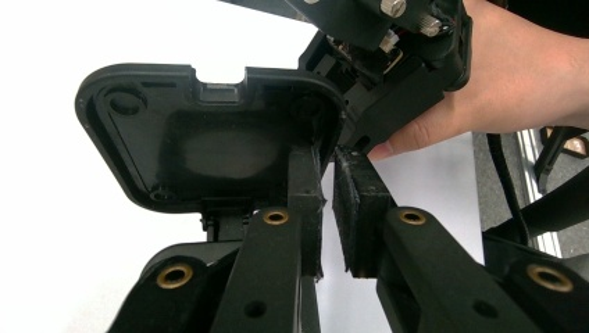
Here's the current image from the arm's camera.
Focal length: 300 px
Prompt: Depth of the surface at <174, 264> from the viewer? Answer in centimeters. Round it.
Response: 6 cm

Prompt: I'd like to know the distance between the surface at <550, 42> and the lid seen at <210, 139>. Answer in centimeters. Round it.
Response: 17 cm

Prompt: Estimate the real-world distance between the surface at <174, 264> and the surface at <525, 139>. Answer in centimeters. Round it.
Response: 151 cm

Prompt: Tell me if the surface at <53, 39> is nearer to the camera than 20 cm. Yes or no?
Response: no

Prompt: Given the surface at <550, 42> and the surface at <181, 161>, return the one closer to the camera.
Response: the surface at <181, 161>

